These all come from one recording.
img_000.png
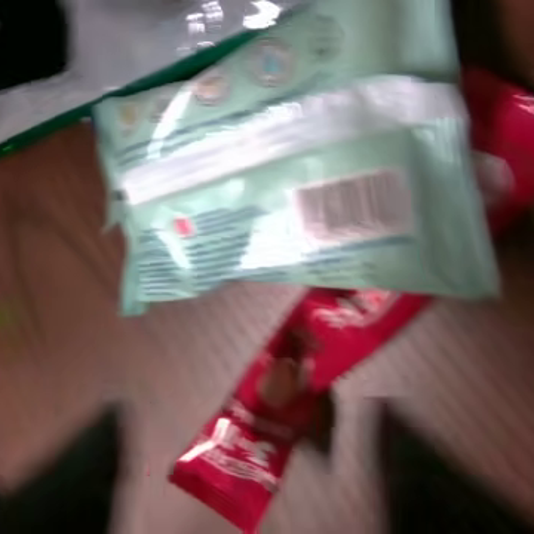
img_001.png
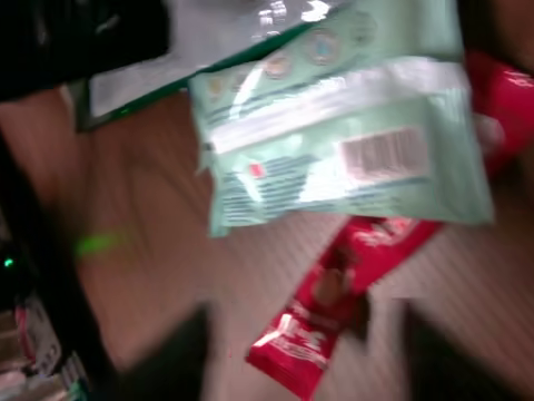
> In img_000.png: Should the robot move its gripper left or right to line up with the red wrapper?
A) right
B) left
A
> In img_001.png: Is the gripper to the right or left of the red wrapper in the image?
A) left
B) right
A
